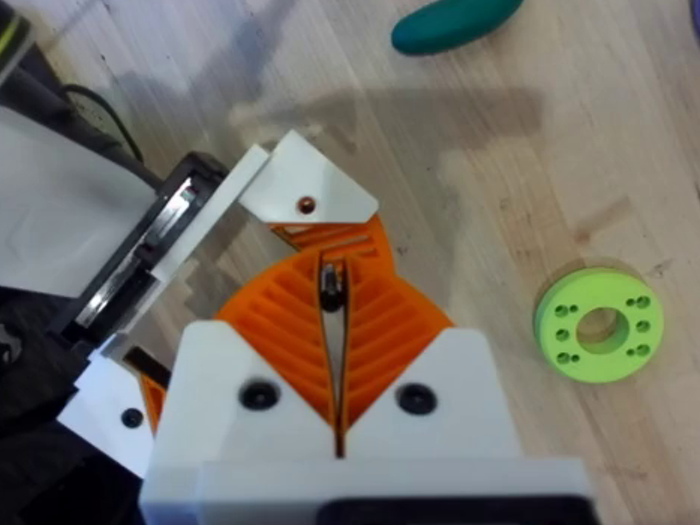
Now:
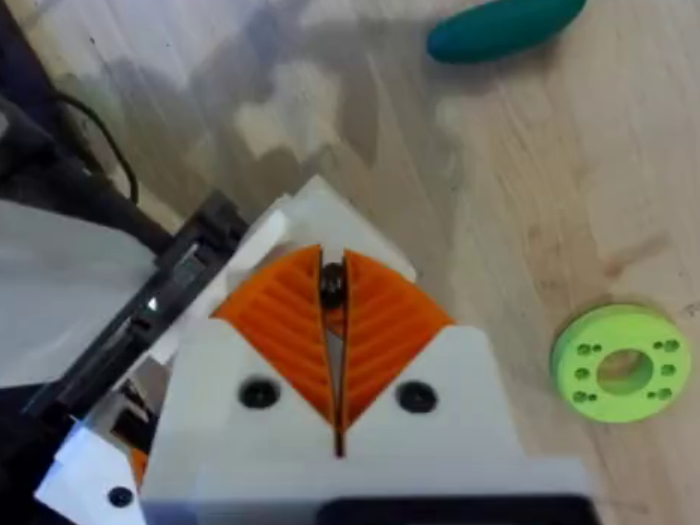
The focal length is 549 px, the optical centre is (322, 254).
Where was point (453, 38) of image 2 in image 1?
[412, 33]
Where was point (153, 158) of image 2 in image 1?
[158, 157]
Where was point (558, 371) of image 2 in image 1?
[540, 334]
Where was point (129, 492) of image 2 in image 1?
[140, 415]
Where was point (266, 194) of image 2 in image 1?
hidden
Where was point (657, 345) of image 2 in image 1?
[629, 302]
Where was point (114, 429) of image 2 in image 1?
[126, 357]
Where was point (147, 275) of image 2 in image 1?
[148, 201]
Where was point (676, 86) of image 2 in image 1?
[617, 62]
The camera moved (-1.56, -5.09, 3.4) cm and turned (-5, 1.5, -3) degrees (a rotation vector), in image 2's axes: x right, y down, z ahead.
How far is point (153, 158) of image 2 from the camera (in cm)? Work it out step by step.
Same point in image 1: (158, 157)
Lens distortion: small
Without the rotation = (158, 157) rotated by (5, -1.5, 3) degrees = (145, 97)
Parallax in y = 97 - 158 = -61 px
Pixels from centre = 97 - 254 = -157 px
Depth = (focal length * move down - pixels from centre * move ahead) / parallax = (549 * (-5.09) - (-157) * 3.4) / (-61) = (-2794.41 - (-533.8)) / (-61) = -2260.61 / (-61) = 37.1 cm
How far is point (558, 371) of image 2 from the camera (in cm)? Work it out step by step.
Same point in image 1: (540, 334)
Lens distortion: small
Without the rotation = (540, 334) rotated by (5, -1.5, 3) degrees = (518, 296)
Parallax in y = 296 - 371 = -75 px
Pixels from centre = 296 - 254 = 42 px
Depth = (focal length * move down - pixels from centre * move ahead) / parallax = (549 * (-5.09) - 42 * 3.4) / (-75) = (-2794.41 - 142.8) / (-75) = -2937.21 / (-75) = 39.2 cm
